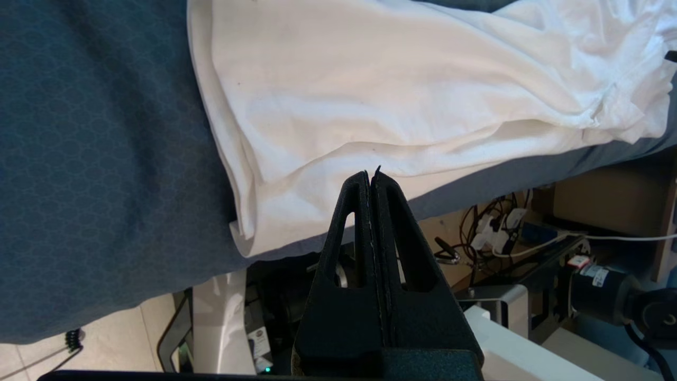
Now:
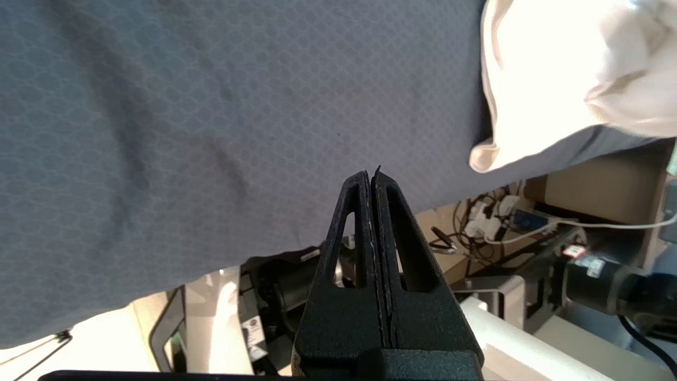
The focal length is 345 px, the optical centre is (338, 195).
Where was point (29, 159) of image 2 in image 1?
[55, 164]
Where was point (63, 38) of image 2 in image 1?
[88, 58]
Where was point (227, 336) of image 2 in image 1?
[233, 346]
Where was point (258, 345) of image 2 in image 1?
[264, 356]
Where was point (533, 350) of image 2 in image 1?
[536, 358]
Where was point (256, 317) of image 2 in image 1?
[262, 328]
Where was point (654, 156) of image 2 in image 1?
[660, 167]
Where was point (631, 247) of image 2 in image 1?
[644, 262]
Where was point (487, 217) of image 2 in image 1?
[495, 230]
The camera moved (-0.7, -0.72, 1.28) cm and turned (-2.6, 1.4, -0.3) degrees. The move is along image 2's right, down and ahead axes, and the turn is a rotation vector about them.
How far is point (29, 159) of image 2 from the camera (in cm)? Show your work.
Same point in image 1: (55, 164)
Lens distortion: small
Without the rotation = (55, 164) rotated by (2.6, -1.4, 0.3) degrees = (39, 146)
Parallax in y = 146 - 159 = -13 px
Pixels from centre = 146 - 195 = -49 px
Depth = (focal length * move down - pixels from centre * move ahead) / parallax = (345 * (-0.72) - (-49) * 1.28) / (-13) = (-248.4 - (-62.72)) / (-13) = -185.68 / (-13) = 14.3 cm
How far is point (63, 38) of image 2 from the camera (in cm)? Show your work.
Same point in image 1: (88, 58)
Lens distortion: small
Without the rotation = (88, 58) rotated by (2.6, -1.4, 0.3) degrees = (71, 35)
Parallax in x = 71 - 63 = 8 px, too small to triangulate
Depth: about 13.1 cm
